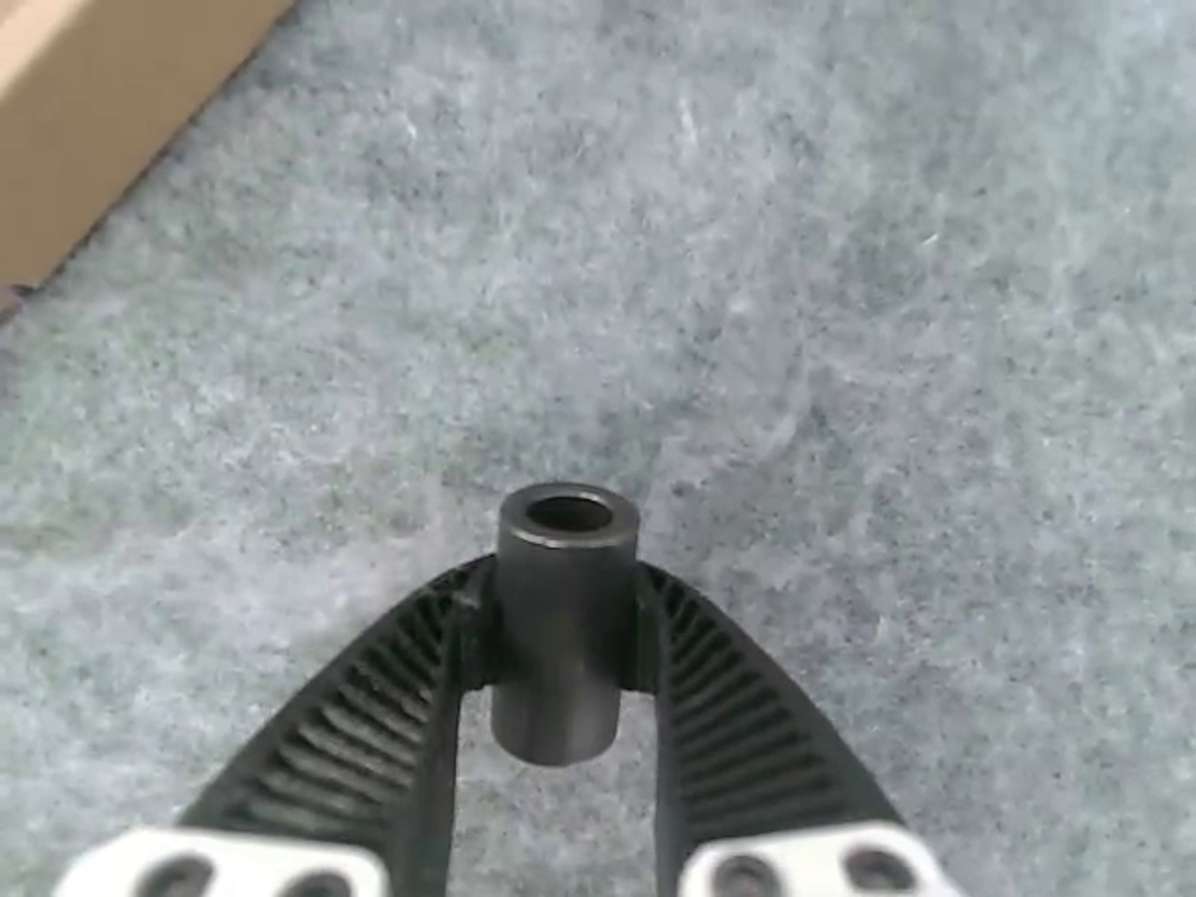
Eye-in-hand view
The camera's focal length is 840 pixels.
Kindly provide the distance between the black sleeve near (563, 658) and the box near (85, 96). approximately 10.0 centimetres
